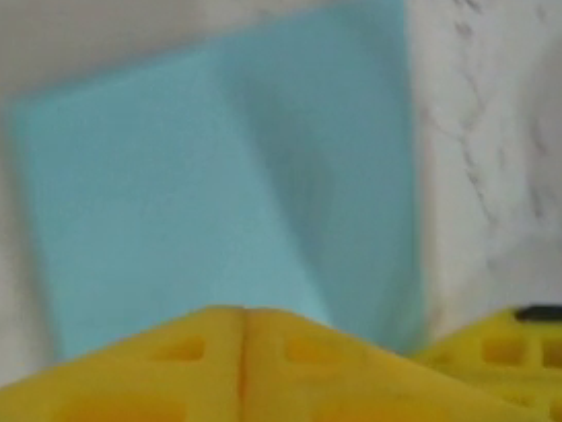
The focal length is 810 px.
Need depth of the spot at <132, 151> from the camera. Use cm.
Approx. 13.4 cm
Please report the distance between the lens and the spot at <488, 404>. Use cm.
Approx. 7.2 cm
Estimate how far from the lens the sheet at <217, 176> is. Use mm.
Approx. 149 mm
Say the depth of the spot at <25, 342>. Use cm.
Approx. 12.8 cm
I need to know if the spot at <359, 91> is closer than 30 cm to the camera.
Yes
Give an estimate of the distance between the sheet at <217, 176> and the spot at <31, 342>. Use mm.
Approx. 44 mm
